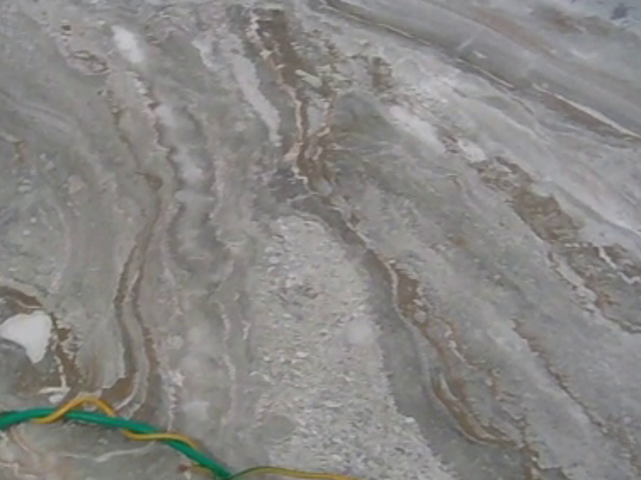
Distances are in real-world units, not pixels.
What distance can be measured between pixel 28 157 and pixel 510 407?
0.747 ft

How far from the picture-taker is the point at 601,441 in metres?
0.260

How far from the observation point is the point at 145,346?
24.0cm

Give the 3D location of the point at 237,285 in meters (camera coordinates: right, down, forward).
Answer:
(-0.034, 0.018, 0.267)

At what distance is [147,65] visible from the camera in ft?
1.121

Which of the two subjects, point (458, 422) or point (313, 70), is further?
point (313, 70)

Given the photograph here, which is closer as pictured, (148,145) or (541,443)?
(541,443)

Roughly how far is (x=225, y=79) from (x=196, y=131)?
4.4 centimetres

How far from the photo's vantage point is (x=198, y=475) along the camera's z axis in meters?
0.214

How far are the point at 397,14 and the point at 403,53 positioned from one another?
4.0cm

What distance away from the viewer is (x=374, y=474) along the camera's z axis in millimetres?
230

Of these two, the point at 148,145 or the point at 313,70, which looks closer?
the point at 148,145

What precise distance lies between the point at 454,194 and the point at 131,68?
17.3cm

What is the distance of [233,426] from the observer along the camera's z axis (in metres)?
0.228

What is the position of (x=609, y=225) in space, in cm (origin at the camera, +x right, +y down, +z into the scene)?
(14.1, -0.6, 34.1)

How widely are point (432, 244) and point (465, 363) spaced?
2.40 inches

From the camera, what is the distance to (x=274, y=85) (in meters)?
0.353

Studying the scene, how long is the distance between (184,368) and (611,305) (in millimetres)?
193

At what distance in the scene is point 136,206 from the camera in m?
0.281

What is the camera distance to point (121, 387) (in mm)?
228

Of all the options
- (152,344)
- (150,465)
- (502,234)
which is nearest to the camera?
(150,465)

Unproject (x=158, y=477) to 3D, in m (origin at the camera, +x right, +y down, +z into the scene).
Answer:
(-0.053, 0.078, 0.210)

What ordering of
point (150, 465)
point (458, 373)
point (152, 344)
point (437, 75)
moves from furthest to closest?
point (437, 75)
point (458, 373)
point (152, 344)
point (150, 465)
